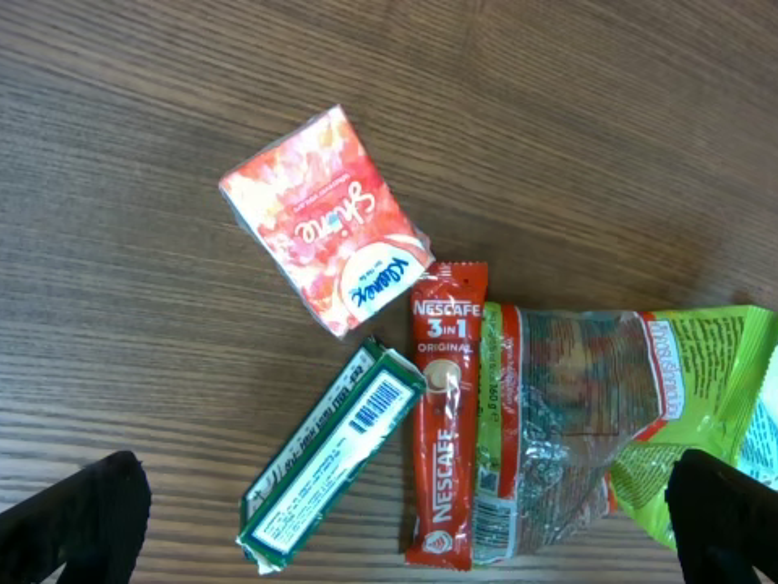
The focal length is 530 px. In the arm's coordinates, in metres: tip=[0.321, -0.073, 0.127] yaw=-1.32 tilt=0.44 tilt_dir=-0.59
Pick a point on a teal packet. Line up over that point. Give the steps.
Teal packet: at (375, 390)
Spot straight below the gripper: (300, 318)
Error right in the picture ≈ 0.025 m
Error up in the picture ≈ -0.023 m
Picture right, in the arm's axes = (cos(yaw), sin(yaw)) = (cos(-1.32), sin(-1.32)) = (0.248, -0.969)
Picture up, in the arm's axes = (-sin(yaw), cos(yaw)) = (0.969, 0.248)
Move = error right · picture right + error up · picture up = 0.025 · (0.248, -0.969) + (-0.023) · (0.969, 0.248) = (-0.016, -0.030) m
Goal = tip + move = (0.321, -0.073) + (-0.016, -0.030) = (0.305, -0.103) m
Length of the move = √((-0.016)² + (-0.030)²) = 0.034 m
Lined up before the move (within 0.02 m)? 0.034 ≥ 0.02, so no
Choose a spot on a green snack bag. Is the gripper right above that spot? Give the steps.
Green snack bag: at (713, 343)
Spot straight below the gripper: (300, 318)
Error right in the picture ≈ 0.196 m
Error up in the picture ≈ -0.015 m
Picture right, in the arm's axes = (cos(yaw), sin(yaw)) = (cos(-1.32), sin(-1.32)) = (0.248, -0.969)
Picture up, in the arm's axes = (-sin(yaw), cos(yaw)) = (0.969, 0.248)
Move = error right · picture right + error up · picture up = 0.196 · (0.248, -0.969) + (-0.015) · (0.969, 0.248) = (0.034, -0.194) m
Goal = tip + move = (0.321, -0.073) + (0.034, -0.194) = (0.355, -0.267) m
Length of the move = √(0.034² + (-0.194)²) = 0.197 m
Lined up (within 0.02 m)? 0.197 ≥ 0.02, so no
